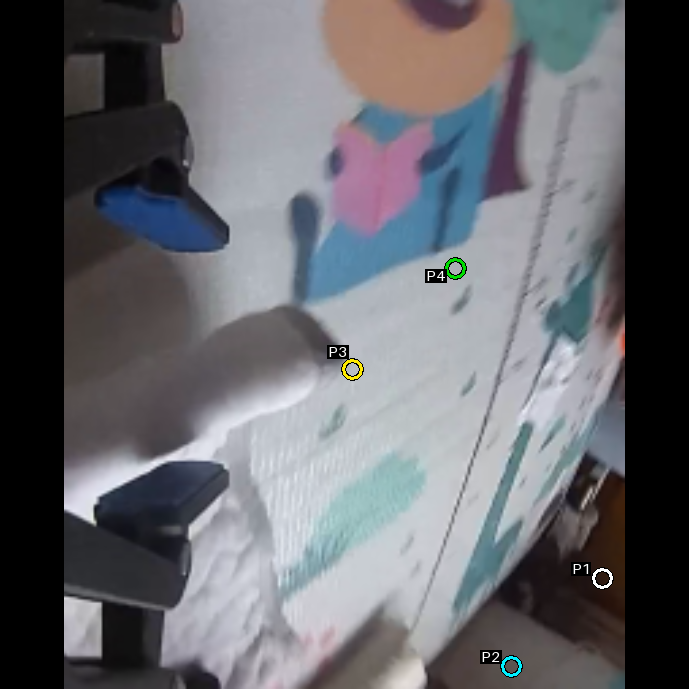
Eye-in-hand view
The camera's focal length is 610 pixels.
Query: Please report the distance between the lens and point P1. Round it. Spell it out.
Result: one hundred seventy-three centimetres
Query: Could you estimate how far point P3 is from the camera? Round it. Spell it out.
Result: thirty-seven centimetres
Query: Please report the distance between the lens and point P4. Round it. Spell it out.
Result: forty-one centimetres
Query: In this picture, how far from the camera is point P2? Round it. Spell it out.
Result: one hundred thirty-eight centimetres
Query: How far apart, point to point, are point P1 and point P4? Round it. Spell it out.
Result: one hundred seventy-two centimetres
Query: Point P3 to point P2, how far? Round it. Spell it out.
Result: one hundred thirty-seven centimetres
